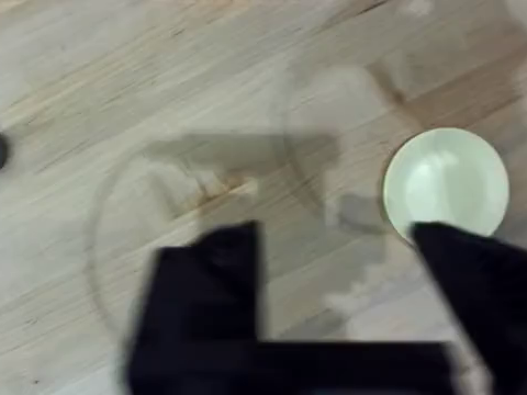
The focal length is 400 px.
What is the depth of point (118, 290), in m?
0.363
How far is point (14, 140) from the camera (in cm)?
35.5
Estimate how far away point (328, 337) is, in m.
0.371
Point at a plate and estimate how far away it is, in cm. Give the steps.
Location: (447, 180)
Edge pixels: (383, 188), (507, 178)
Size in the image = √((507 - 383)² + (188 - 178)²) = 124 px
True size ≈ 11.2 cm
Depth = focal length × true size / size in the image = 400 × 11.2 / 124 = 36.1 cm
